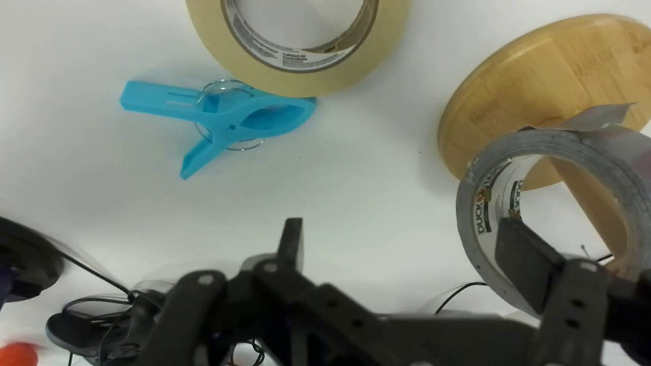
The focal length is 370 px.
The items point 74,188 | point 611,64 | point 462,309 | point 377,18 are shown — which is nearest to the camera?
point 377,18

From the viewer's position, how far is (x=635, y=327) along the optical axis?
112mm

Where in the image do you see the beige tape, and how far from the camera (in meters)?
(304, 84), 0.236 meters

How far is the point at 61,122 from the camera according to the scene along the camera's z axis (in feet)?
0.877

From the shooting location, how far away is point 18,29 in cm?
21.6

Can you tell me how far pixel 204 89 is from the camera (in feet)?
0.833

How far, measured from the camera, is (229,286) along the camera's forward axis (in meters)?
0.114

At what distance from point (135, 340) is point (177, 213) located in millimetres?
235

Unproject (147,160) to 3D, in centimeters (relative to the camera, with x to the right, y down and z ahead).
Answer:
(-14.7, -1.9, 30.4)

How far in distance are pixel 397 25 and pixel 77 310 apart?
0.545 meters

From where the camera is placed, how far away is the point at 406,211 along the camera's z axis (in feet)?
1.285

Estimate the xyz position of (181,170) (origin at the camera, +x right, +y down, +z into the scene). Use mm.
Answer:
(-115, -11, 295)

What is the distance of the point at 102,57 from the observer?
234 mm

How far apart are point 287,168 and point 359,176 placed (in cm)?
6.7

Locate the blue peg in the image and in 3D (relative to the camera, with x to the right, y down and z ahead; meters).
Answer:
(227, 119), at (-0.068, -0.043, 0.253)

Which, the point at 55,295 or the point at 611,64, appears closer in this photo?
the point at 611,64

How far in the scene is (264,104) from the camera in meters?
0.249

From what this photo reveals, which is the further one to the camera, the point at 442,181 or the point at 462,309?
the point at 462,309

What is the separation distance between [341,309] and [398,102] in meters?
0.220
